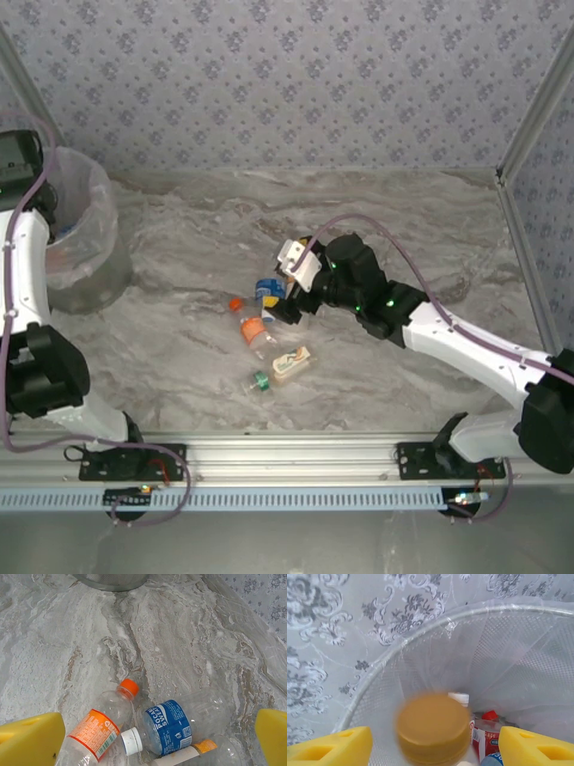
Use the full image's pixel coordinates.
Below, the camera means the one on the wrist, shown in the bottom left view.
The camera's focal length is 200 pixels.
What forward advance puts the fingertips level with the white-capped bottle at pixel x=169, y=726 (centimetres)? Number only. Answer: 11.6
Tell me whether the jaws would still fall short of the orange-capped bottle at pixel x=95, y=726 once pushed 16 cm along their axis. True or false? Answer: False.
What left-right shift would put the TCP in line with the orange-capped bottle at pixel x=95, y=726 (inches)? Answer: 3.0 left
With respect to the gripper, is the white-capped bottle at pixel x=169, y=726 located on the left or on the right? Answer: right
